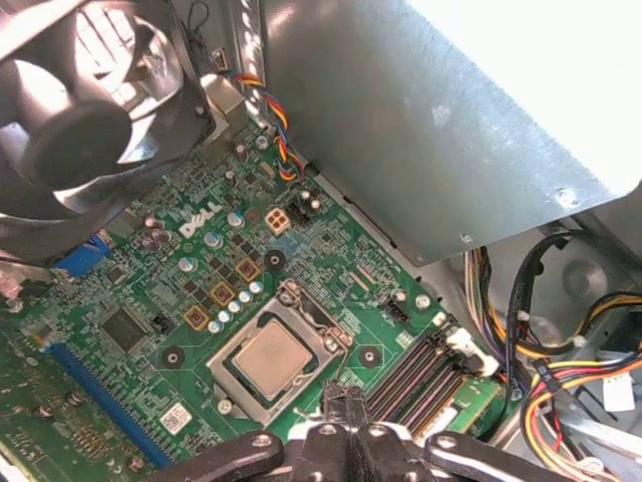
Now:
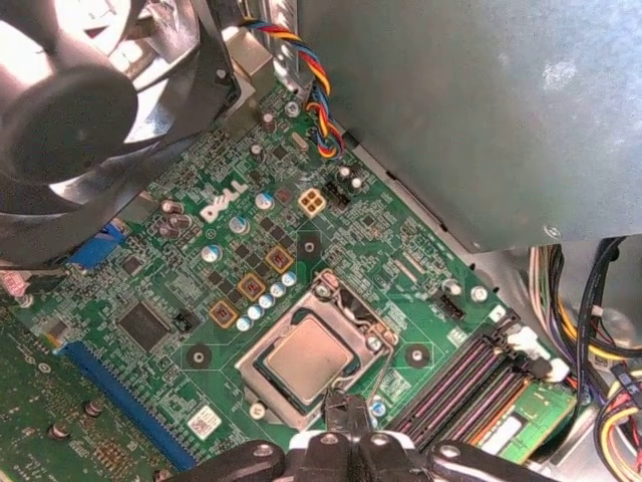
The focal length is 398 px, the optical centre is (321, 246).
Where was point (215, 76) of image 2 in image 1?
[194, 112]
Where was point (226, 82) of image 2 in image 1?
[203, 117]
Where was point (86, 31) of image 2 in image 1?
[95, 75]
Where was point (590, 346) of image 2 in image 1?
[518, 346]
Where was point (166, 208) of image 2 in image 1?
[148, 223]
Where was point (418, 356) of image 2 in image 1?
[370, 357]
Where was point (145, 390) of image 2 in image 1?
[122, 388]
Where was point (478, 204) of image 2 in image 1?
[414, 220]
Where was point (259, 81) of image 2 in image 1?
[233, 118]
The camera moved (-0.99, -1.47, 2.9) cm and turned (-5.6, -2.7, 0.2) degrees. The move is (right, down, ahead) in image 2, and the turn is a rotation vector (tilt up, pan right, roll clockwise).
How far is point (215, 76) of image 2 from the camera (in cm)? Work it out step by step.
In image 1: (194, 112)
Lens distortion: small
Corrected for the turn = (194, 112) rotated by (5.6, 2.7, -0.2) degrees = (209, 70)
Parallax in x = 209 - 215 = -6 px, too small to triangulate
Estimated depth ~ 13.2 cm
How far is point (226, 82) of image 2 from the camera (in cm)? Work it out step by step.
In image 1: (203, 117)
Lens distortion: small
Corrected for the turn = (203, 117) rotated by (5.6, 2.7, -0.2) degrees = (219, 75)
Parallax in x = 219 - 226 = -7 px, too small to triangulate
Estimated depth ~ 13.6 cm
